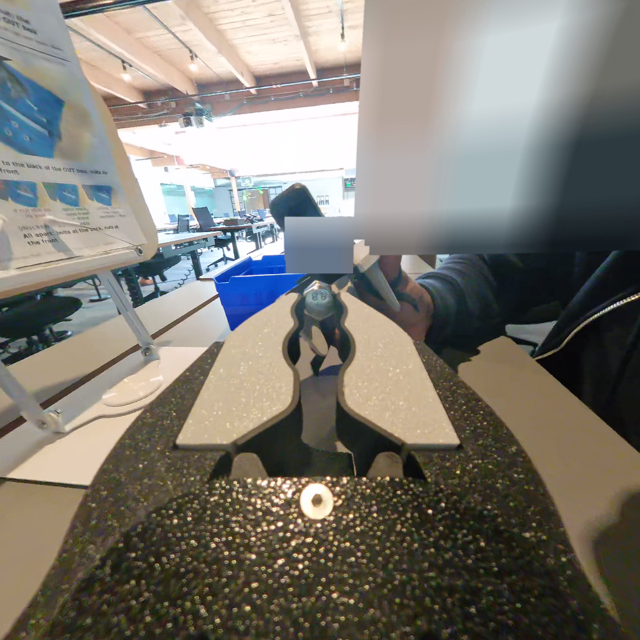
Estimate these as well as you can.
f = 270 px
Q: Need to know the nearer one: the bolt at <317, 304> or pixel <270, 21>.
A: the bolt at <317, 304>
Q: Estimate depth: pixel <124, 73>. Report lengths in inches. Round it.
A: approximately 180in
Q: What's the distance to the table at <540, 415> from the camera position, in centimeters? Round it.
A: approximately 26cm
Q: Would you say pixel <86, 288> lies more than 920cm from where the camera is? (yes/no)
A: no
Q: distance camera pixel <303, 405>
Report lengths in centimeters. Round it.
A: approximately 29cm
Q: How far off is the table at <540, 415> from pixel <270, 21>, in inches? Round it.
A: approximately 222in
